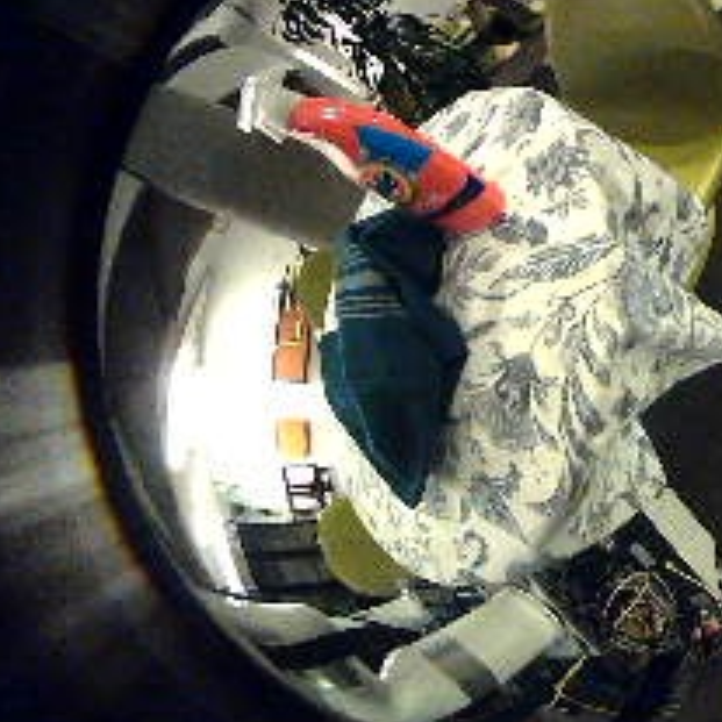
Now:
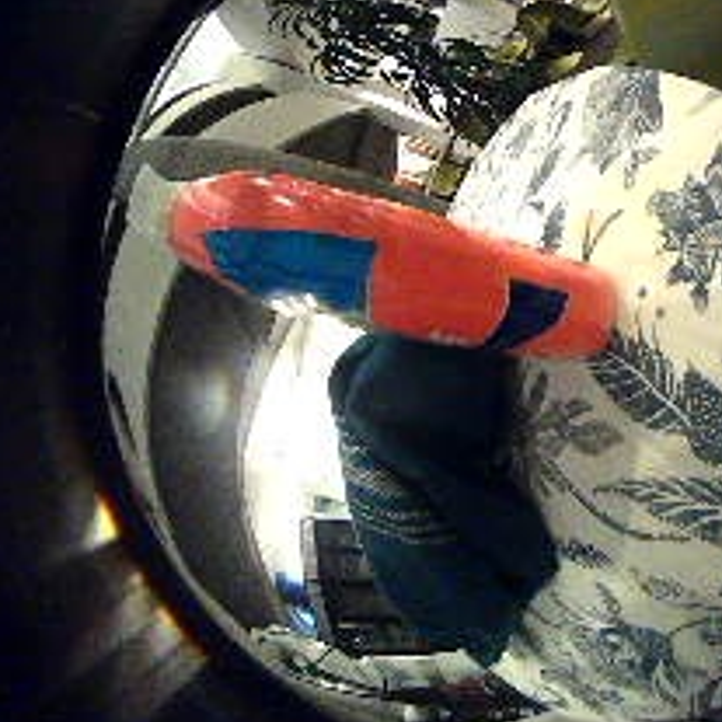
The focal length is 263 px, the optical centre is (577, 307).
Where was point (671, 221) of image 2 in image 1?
[530, 169]
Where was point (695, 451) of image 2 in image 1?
[530, 245]
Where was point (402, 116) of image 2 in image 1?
[331, 81]
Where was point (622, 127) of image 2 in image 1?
[520, 128]
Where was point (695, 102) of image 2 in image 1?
[554, 119]
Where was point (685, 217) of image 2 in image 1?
[535, 167]
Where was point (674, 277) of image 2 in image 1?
[528, 188]
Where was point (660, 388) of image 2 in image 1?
[519, 228]
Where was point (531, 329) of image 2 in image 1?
[469, 196]
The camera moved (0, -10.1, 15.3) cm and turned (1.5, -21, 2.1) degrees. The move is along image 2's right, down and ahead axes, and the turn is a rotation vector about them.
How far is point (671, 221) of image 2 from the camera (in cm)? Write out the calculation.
Same point in image 1: (530, 169)
Lens distortion: too large to triangulate
Estimated depth ≈ 10.9 cm
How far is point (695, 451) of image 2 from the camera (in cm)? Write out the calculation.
Same point in image 1: (530, 245)
Lens distortion: too large to triangulate
Estimated depth ≈ 8.1 cm
